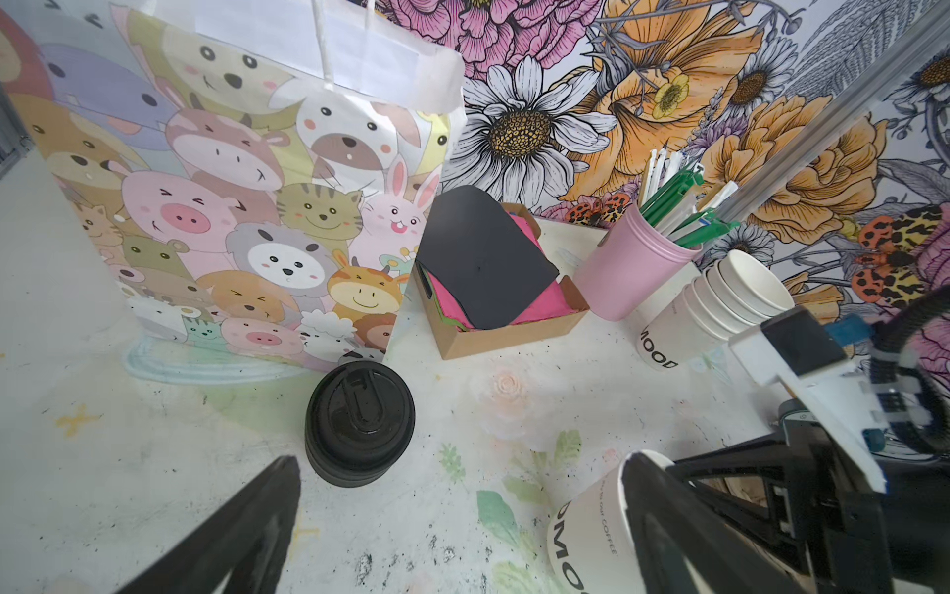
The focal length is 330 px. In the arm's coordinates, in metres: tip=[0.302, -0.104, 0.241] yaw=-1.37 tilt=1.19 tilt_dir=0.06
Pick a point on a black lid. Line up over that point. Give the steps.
Black lid: pixel (359, 421)
Going straight down, the gripper lands at: (367, 547)
Offset right in the picture ≈ -0.026 m
Offset up in the picture ≈ 0.070 m
Picture right, in the arm's axes = (cos(yaw), sin(yaw)) = (cos(-1.37), sin(-1.37)) = (0.199, -0.980)
Picture up, in the arm's axes = (-sin(yaw), cos(yaw)) = (0.980, 0.199)
Move = offset right * picture right + offset up * picture up = -0.026 * (0.199, -0.980) + 0.070 * (0.980, 0.199) = (0.063, 0.039) m
New position = tip + move = (0.302, -0.104) + (0.063, 0.039) = (0.365, -0.065) m
Length of the move = sqrt(0.063^2 + 0.039^2) = 0.074 m
Lined up already (within 0.02 m)? 0.074 >= 0.02, so no
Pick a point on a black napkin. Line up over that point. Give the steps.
Black napkin: pixel (483, 263)
Going straight down, the gripper lands at: (367, 547)
Offset right in the picture ≈ 0.091 m
Offset up in the picture ≈ 0.278 m
Picture right, in the arm's axes = (cos(yaw), sin(yaw)) = (cos(-1.37), sin(-1.37)) = (0.199, -0.980)
Picture up, in the arm's axes = (-sin(yaw), cos(yaw)) = (0.980, 0.199)
Move = offset right * picture right + offset up * picture up = 0.091 * (0.199, -0.980) + 0.278 * (0.980, 0.199) = (0.291, -0.034) m
New position = tip + move = (0.302, -0.104) + (0.291, -0.034) = (0.593, -0.138) m
Length of the move = sqrt(0.291^2 + (-0.034)^2) = 0.293 m
Lined up already (within 0.02 m)? 0.293 >= 0.02, so no
